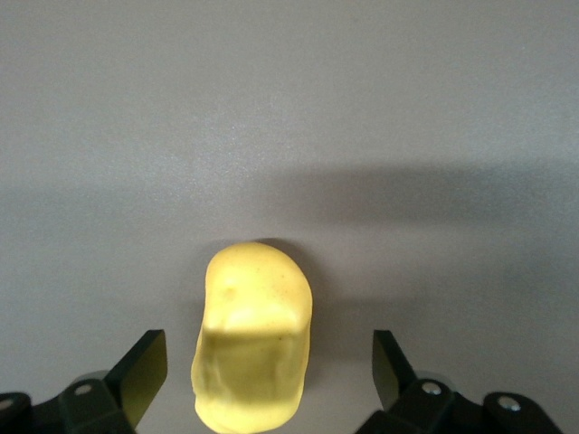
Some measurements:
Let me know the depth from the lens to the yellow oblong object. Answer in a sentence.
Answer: The distance from the camera to the yellow oblong object is 149 mm.
